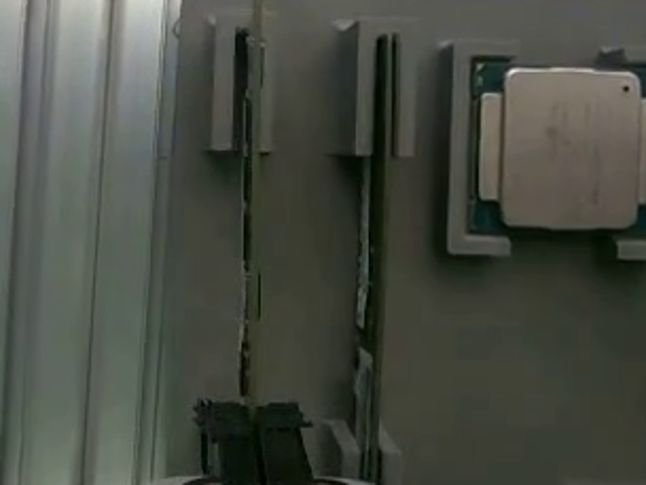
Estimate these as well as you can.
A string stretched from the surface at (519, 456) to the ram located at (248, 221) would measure 10.3 cm.
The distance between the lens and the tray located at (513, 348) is 24.7 cm.
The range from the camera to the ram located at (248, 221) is 22.7 cm.
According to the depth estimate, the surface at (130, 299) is 23.7 cm from the camera.
